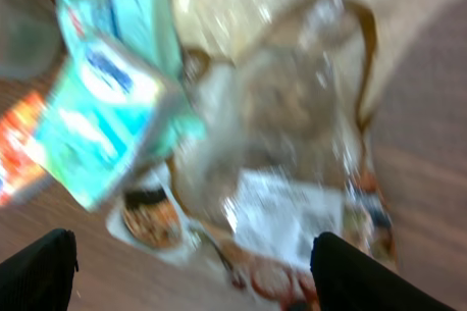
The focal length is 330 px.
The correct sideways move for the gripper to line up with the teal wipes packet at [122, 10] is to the left.
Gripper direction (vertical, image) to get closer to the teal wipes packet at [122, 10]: up.
